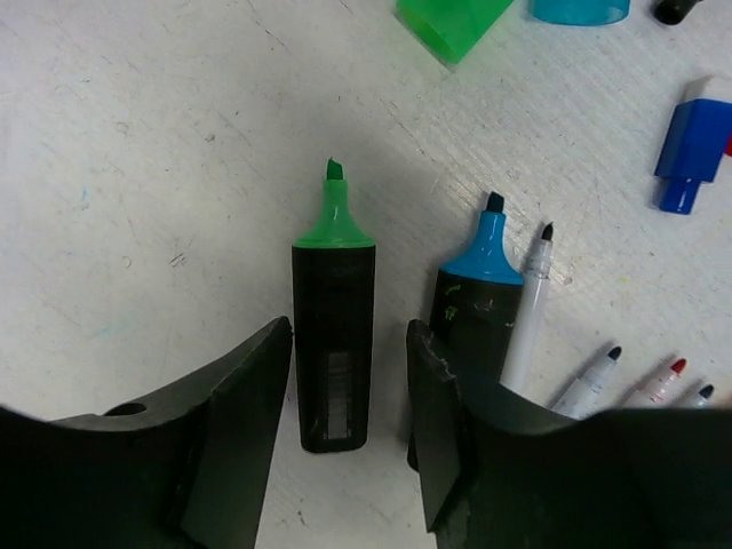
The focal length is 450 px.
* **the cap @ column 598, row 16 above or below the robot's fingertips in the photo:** above
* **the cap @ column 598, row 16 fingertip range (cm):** 12.3
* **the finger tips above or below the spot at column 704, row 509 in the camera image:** above
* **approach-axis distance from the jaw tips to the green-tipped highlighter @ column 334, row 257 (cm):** 1.3
